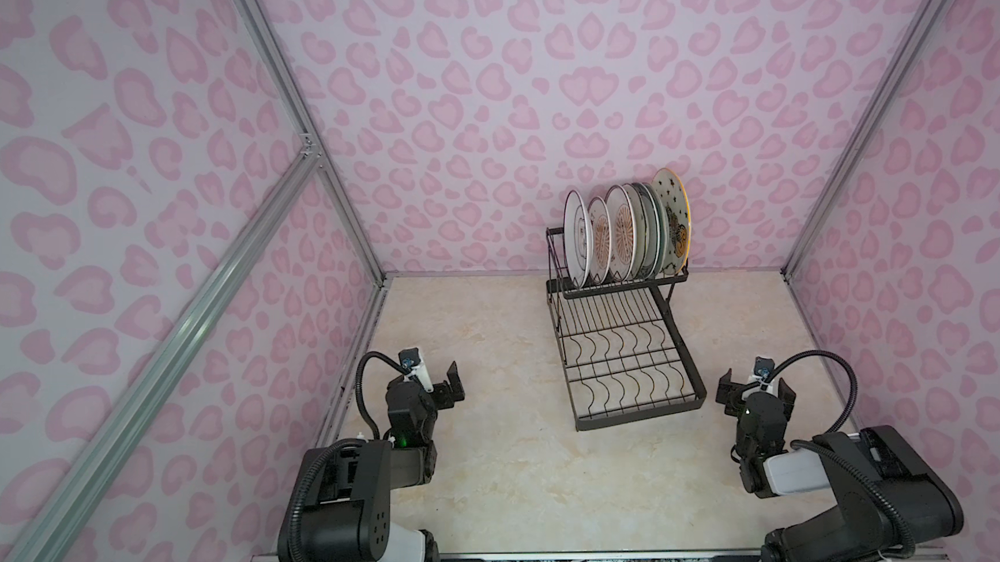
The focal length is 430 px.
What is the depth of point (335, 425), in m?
0.971
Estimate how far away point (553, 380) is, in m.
1.015
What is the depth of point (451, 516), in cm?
82.7
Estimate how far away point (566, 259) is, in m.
0.973
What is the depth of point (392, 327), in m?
1.130
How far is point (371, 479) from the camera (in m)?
0.471
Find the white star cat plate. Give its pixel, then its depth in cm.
(679, 236), 86.8 cm
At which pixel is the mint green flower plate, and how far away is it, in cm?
(654, 261), 84.1 cm
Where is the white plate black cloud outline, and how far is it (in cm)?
(574, 244), 94.7 cm
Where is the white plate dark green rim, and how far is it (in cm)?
(652, 260), 84.0 cm
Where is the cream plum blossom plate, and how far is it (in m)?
(638, 264), 0.837 m
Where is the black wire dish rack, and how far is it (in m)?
(627, 355), 1.030 m
